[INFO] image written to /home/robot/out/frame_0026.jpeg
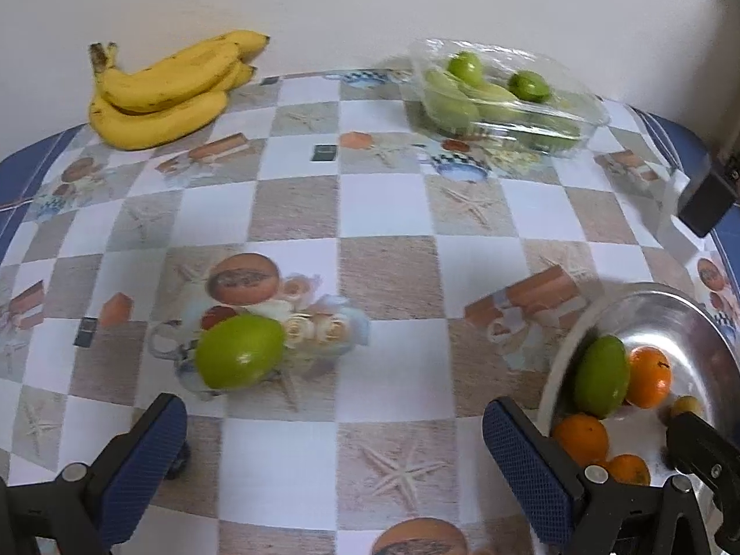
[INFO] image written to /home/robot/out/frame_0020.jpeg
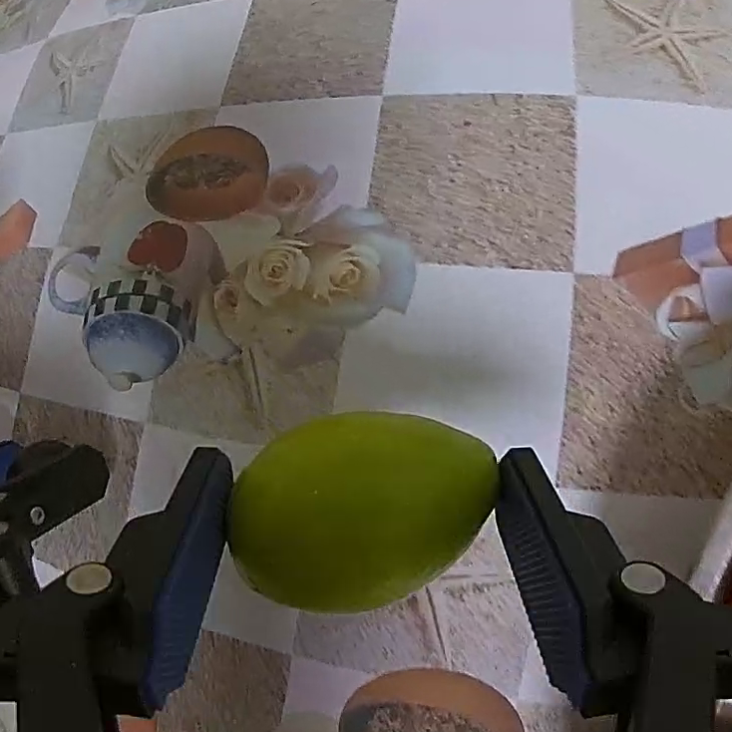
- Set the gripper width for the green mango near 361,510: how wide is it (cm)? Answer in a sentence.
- I'd estimate 4.9 centimeters.
